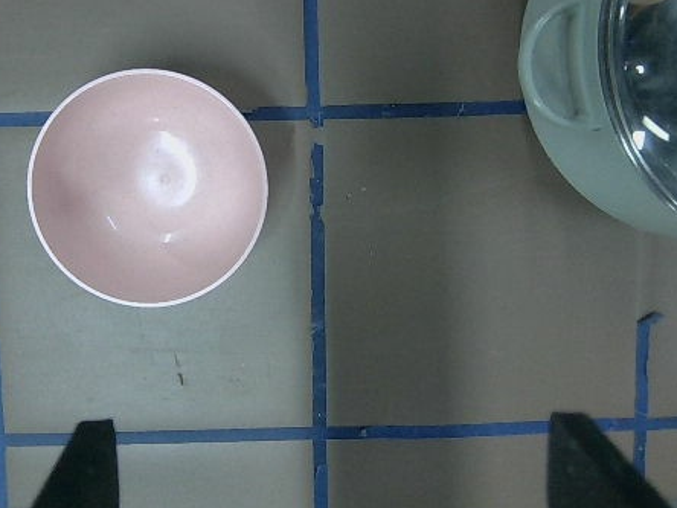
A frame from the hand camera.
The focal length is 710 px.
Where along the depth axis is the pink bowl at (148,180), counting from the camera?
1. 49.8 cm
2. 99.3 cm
1

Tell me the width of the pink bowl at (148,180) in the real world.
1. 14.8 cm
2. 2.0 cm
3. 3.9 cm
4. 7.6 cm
1

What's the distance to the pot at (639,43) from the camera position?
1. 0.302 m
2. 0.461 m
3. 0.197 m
2

